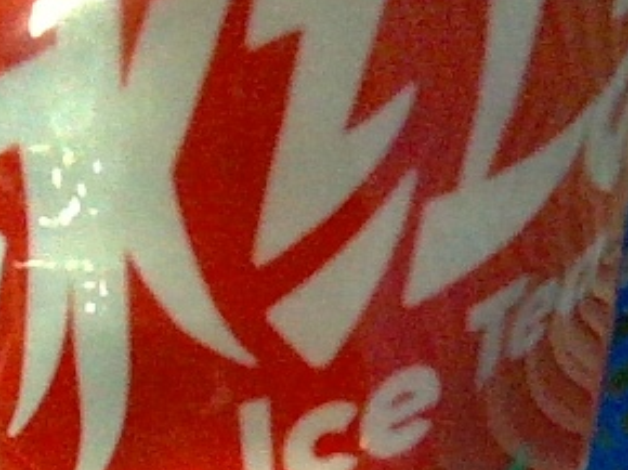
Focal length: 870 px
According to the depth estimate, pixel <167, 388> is 5.6cm from the camera.
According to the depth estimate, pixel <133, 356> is 5.6cm from the camera.
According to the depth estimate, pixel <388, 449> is 5.9cm from the camera.
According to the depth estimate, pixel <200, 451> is 5.7cm from the camera.
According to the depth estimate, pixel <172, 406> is 5.7cm from the camera.
